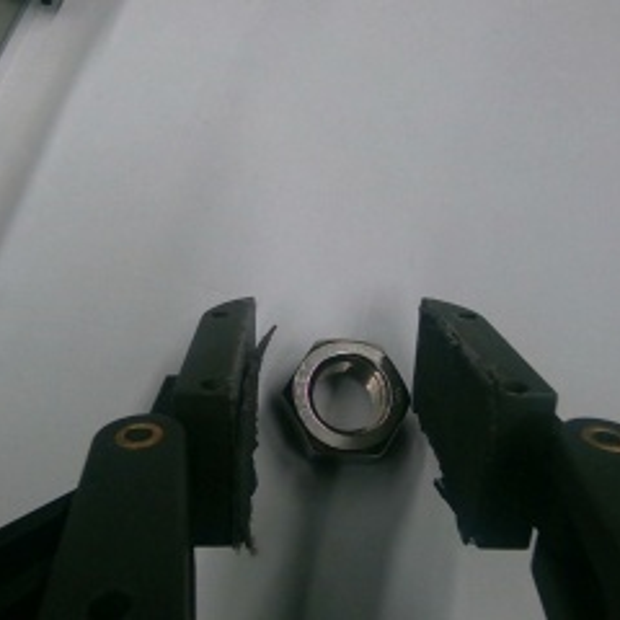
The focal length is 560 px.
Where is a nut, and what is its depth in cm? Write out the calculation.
Position in the image: (352, 357)
Opposite edges: (285, 399), (409, 399)
Span in the image = 409 - 285 = 124 px
Actual span ≈ 2.0 cm
Depth = focal length · actual span / span in the image = 560 · 2.0 / 124 = 9.0 cm
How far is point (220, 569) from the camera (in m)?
0.10
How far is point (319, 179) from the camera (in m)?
0.13
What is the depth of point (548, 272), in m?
0.13
